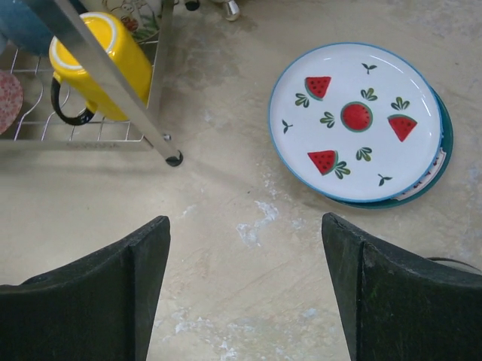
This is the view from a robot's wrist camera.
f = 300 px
Is the teal plate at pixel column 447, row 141 leftwards compared to the claw? (Y/N) Answer: N
does the tool need to go right to center on the yellow cup
(Y/N) Answer: N
Tell me the distance from the viewpoint to the yellow cup. I need it in millimeters. Answer: In camera coordinates, the yellow cup has a depth of 292 mm.
